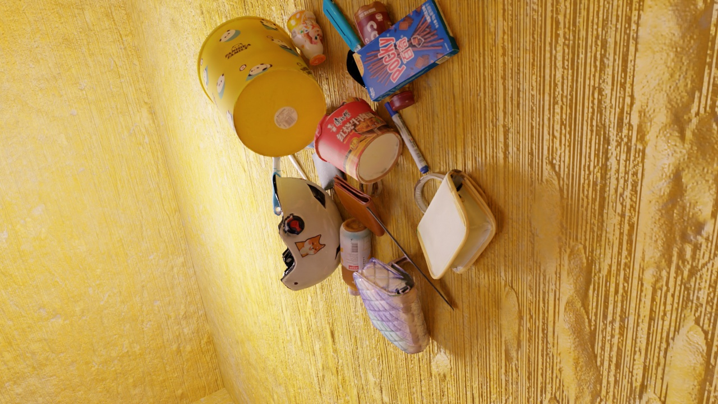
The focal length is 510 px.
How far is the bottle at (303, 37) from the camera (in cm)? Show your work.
Opposite edges: (295, 11), (320, 63)
Actual size ≈ 11.8 cm
Apparent size = √((320 − 295)² + (63 − 11)²) = 58 px
Depth = focal length × actual size / apparent size = 510 × 11.8 / 58 = 103.8 cm
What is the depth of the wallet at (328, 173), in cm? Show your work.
Opposite edges: (315, 152), (340, 177)
Actual size ≈ 8.2 cm
Apparent size = √((340 − 315)² + (177 − 152)²) = 35 px
Depth = focal length × actual size / apparent size = 510 × 8.2 / 35 = 119.5 cm
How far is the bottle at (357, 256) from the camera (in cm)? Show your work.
Opposite edges: (355, 219), (355, 295)
Actual size ≈ 17.0 cm
Apparent size = 295 − 219 = 76 px
Depth = focal length × actual size / apparent size = 510 × 17.0 / 76 = 114.1 cm
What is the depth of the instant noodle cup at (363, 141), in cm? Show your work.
Opposite edges: (325, 115), (386, 175)
Actual size ≈ 15.5 cm
Apparent size = √((386 − 325)² + (175 − 115)²) = 86 px
Depth = focal length × actual size / apparent size = 510 × 15.5 / 86 = 91.9 cm
